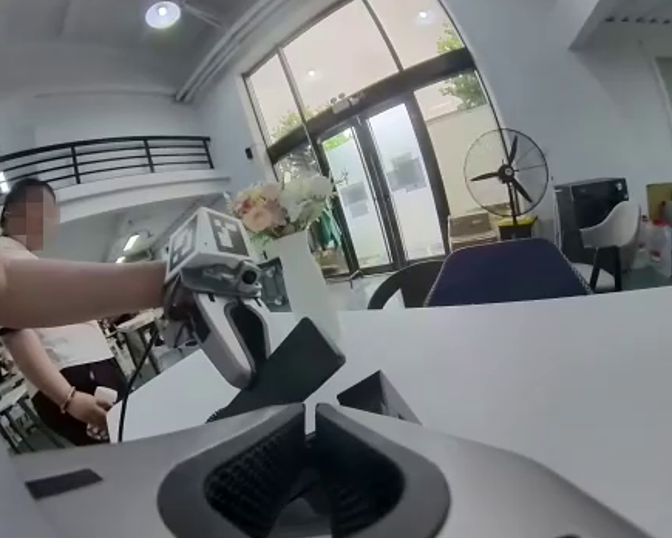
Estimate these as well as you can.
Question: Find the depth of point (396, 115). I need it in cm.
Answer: 306.6

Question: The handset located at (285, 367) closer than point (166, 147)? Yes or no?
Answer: yes

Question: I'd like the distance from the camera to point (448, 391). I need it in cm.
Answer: 25.8

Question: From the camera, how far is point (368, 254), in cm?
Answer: 387.9

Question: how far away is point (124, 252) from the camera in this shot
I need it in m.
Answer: 4.388

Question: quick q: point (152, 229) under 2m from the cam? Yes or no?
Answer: no

